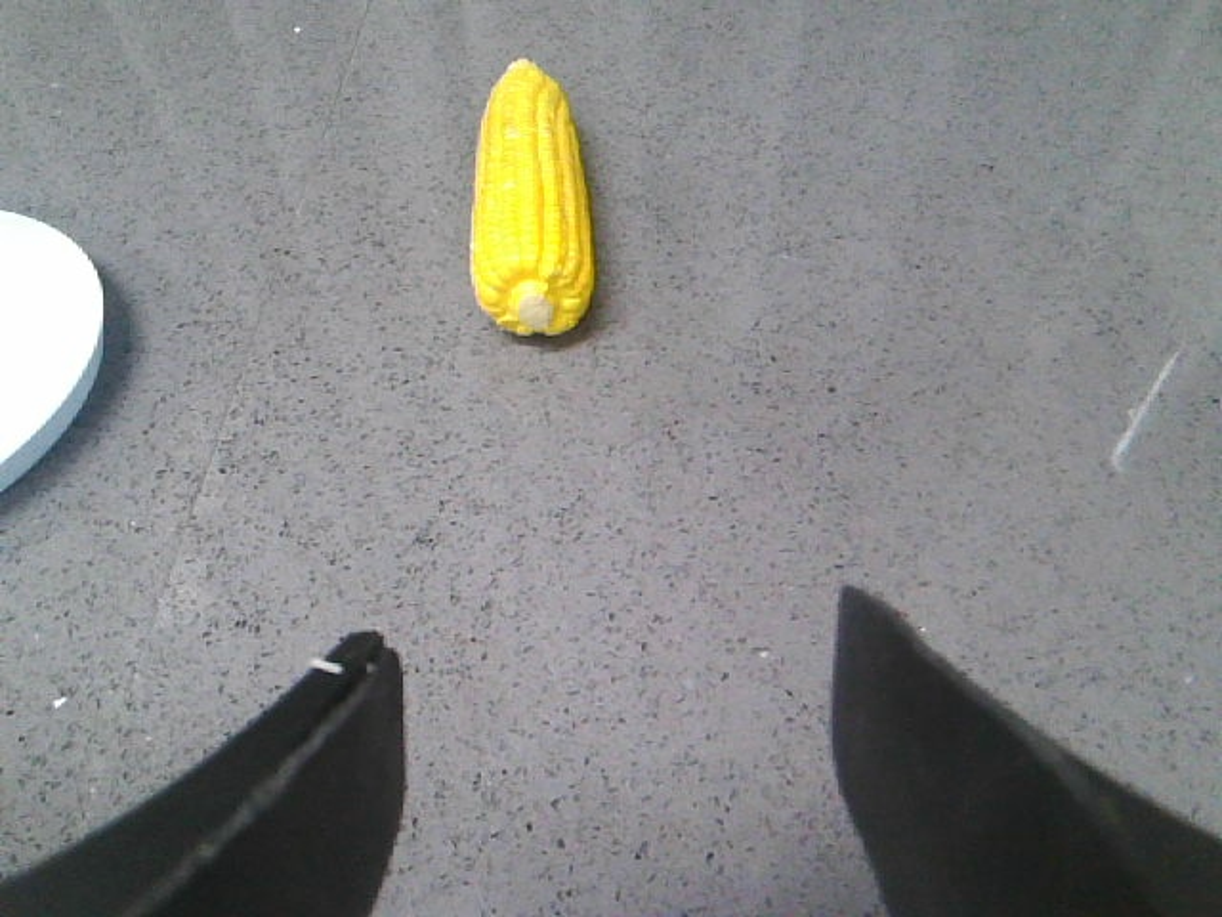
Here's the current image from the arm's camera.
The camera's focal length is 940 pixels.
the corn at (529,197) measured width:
5 centimeters
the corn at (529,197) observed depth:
38 centimeters
